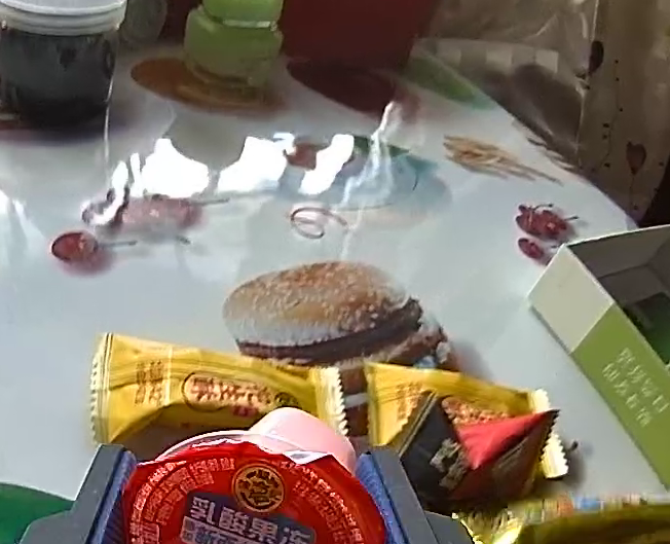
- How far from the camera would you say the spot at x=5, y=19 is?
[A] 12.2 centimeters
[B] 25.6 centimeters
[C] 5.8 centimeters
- [B]
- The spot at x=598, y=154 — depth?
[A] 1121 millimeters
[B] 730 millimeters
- [B]
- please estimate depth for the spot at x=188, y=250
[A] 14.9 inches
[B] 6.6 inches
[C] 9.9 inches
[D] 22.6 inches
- [C]
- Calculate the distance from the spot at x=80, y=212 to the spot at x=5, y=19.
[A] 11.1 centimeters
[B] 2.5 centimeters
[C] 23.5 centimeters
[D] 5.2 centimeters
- [A]
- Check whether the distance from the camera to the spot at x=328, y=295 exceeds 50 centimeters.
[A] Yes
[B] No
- [B]
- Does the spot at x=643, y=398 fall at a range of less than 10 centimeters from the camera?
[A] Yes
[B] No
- [B]
